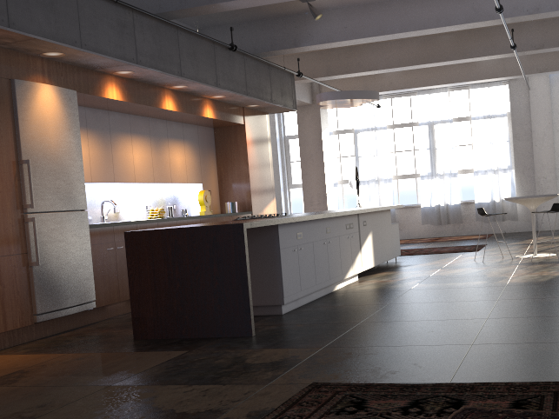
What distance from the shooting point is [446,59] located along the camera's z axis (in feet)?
45.4

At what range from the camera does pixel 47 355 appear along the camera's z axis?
21.3 feet

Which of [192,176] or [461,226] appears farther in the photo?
[461,226]

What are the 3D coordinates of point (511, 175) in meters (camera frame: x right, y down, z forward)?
(5.75, -0.86, 18.76)

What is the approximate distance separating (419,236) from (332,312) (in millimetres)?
12608

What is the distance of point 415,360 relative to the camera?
4946 mm

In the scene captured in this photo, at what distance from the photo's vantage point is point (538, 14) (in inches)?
416

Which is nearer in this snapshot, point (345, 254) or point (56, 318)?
point (56, 318)

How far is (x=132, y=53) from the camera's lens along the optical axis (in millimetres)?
8455

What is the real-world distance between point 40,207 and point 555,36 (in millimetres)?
9523

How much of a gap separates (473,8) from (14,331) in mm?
7469

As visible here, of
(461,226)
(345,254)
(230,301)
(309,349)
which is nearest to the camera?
(309,349)

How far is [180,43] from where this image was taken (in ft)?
31.2

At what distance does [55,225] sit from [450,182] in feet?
43.7

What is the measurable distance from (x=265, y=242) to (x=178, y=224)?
2.76 meters

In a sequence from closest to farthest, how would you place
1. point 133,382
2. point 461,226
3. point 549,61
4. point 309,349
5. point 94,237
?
point 133,382 → point 309,349 → point 94,237 → point 549,61 → point 461,226

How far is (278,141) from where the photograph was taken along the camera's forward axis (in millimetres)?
20889

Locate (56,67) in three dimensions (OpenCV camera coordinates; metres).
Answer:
(-2.23, -1.43, 8.03)

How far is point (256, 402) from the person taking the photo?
4.23m

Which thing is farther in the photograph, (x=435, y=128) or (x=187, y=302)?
(x=435, y=128)

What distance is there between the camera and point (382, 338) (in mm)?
5840

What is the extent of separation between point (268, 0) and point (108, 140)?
8.63 ft

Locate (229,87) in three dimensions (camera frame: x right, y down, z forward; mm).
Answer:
(-686, -1677, 10755)
